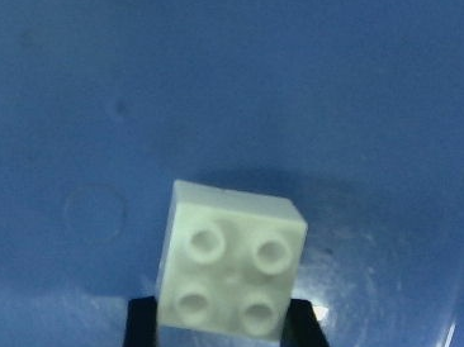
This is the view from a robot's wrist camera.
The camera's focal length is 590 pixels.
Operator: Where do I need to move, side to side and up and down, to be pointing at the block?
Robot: 0.001 m to the right / 0.029 m up.
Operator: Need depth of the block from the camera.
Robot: 0.142 m.
